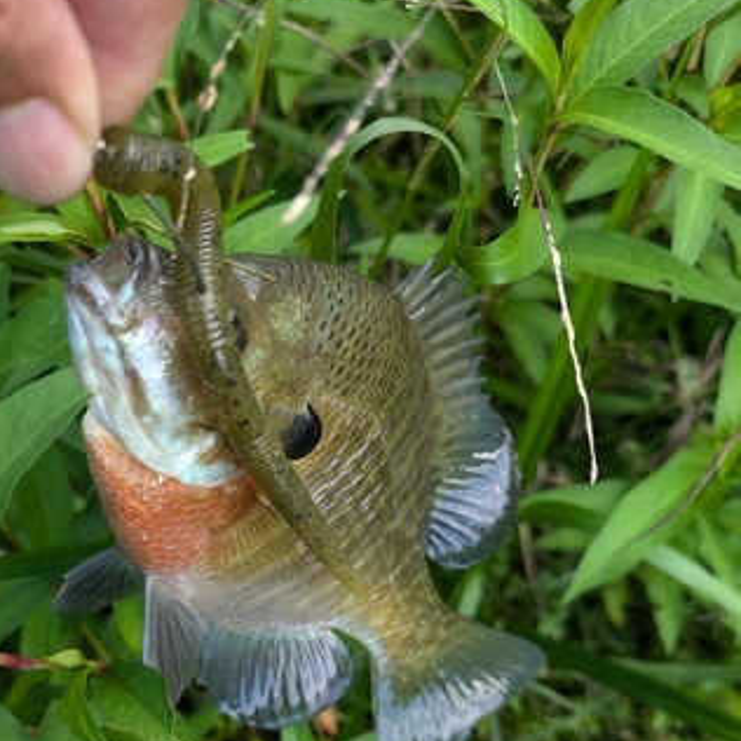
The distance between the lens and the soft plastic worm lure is 10.8 inches.
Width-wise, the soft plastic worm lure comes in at 0.3 inches.
